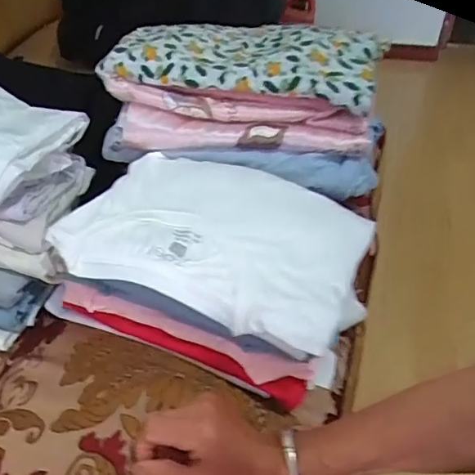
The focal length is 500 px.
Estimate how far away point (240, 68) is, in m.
0.59
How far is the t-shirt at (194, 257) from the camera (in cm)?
48.9
